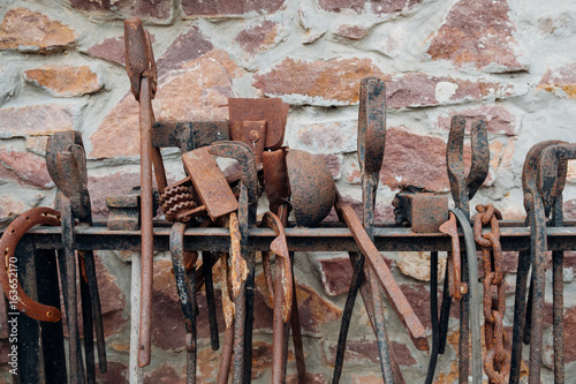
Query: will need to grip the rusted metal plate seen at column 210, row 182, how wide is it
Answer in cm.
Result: 4 cm or so.
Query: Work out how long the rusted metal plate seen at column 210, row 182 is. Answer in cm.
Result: Probably 10 cm.
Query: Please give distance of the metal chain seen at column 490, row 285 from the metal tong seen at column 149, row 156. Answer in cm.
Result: I get 52 cm.
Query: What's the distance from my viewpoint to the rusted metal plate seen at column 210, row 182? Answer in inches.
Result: Approximately 39 in.
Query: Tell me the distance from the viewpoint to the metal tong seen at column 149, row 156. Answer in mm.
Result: Maybe 998 mm.
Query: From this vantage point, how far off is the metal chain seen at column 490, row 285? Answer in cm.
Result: The camera is 96 cm from the metal chain seen at column 490, row 285.
